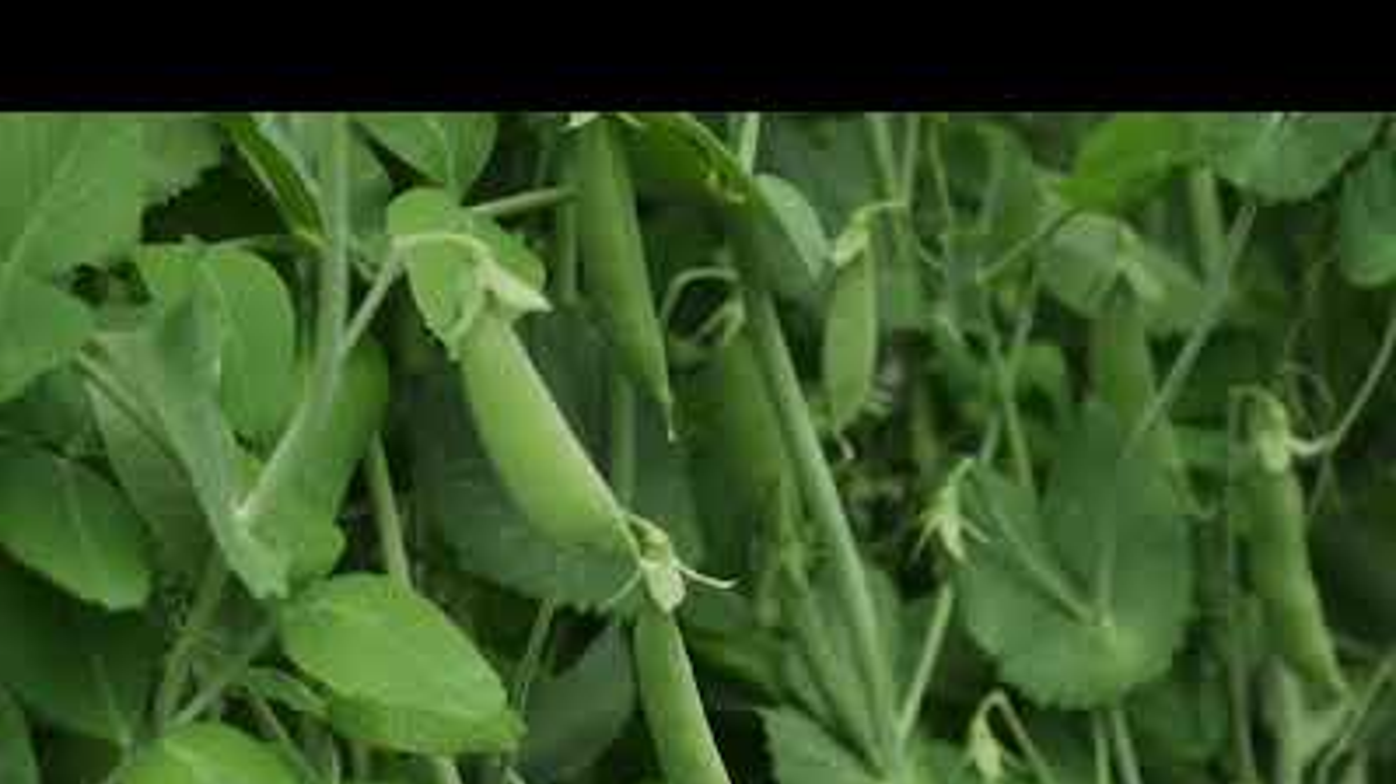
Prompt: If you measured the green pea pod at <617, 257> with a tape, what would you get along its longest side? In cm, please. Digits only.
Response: 6.8

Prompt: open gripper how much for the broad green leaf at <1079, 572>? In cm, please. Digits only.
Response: 6.0

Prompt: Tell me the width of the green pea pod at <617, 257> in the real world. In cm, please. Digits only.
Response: 1.3

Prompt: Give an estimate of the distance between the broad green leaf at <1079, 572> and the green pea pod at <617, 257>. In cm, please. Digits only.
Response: 21.0

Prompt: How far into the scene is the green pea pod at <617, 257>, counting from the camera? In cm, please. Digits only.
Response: 76.0

